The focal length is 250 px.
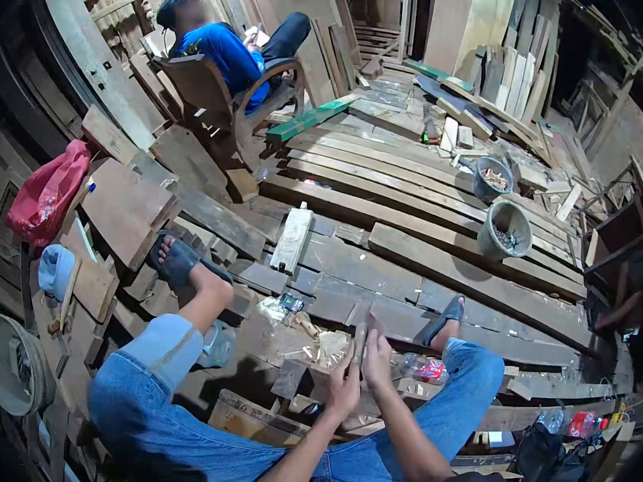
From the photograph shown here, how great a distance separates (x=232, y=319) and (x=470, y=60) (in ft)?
8.95

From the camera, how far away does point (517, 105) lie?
1412 millimetres

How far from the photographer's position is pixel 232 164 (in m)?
1.35

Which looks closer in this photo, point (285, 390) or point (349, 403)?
point (349, 403)

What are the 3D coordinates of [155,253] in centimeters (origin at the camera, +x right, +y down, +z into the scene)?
(-43.6, 3.3, 54.5)

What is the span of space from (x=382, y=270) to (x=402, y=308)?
0.20 meters

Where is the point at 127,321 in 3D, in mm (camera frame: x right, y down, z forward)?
(-630, 264, 586)

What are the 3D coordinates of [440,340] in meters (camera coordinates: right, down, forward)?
(0.458, 0.384, 0.820)

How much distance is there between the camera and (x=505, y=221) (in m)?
0.97

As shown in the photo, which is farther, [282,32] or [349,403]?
[282,32]

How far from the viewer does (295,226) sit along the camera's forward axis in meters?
1.18

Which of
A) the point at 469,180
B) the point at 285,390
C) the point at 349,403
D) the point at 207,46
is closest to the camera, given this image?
the point at 349,403

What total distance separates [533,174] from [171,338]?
2015mm

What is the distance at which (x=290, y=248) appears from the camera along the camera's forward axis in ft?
3.71

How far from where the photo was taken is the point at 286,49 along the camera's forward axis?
0.96 metres

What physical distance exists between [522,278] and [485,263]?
1.019 feet

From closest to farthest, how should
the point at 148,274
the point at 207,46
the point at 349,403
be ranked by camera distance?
the point at 349,403
the point at 148,274
the point at 207,46

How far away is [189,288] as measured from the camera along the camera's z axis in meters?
0.60

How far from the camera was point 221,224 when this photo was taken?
0.96 metres

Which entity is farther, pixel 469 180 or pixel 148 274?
pixel 469 180

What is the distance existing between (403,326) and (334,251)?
476 millimetres

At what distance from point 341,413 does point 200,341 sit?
30.5 centimetres

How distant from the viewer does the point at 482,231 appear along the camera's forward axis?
0.94 meters
